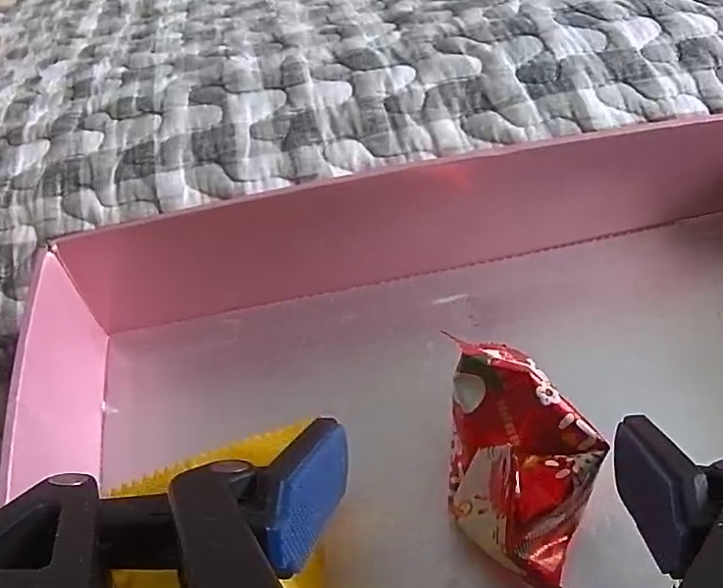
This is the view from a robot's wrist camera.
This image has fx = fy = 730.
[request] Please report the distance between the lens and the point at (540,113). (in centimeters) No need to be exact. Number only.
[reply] 25
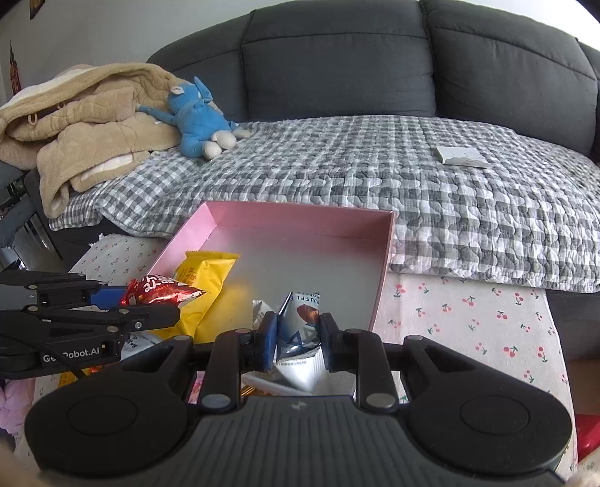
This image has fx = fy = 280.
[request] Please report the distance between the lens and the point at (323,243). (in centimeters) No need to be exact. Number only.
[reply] 33
